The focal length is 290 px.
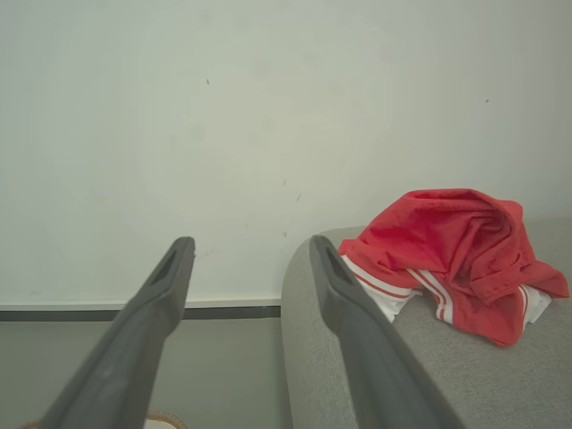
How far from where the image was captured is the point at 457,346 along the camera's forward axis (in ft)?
0.904

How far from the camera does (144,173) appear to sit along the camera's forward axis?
615 mm

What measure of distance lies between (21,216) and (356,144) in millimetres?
786

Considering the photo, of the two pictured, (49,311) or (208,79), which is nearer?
(208,79)

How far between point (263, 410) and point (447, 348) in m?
0.431

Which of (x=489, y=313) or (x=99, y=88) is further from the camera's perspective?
(x=99, y=88)

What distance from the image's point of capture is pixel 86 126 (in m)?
0.572

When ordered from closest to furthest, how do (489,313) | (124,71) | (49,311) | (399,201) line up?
(489,313) → (399,201) → (124,71) → (49,311)

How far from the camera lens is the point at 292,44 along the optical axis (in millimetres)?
552

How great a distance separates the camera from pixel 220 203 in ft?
2.137

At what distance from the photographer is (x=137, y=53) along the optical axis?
0.535m

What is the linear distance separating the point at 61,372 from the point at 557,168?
1226mm

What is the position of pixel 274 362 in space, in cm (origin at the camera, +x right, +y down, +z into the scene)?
(-2.7, 34.8, 65.2)

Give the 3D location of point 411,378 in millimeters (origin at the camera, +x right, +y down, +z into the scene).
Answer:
(26, 35, 60)

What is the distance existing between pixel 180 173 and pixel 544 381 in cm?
63.2

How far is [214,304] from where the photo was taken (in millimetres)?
738

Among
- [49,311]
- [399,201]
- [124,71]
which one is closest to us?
[399,201]

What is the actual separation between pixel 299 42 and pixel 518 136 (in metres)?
0.493

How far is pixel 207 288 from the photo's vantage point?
2.388 ft

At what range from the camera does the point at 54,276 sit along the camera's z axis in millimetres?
686

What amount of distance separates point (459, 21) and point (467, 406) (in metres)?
0.620

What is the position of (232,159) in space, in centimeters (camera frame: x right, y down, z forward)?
(-11.6, -11.5, 61.9)
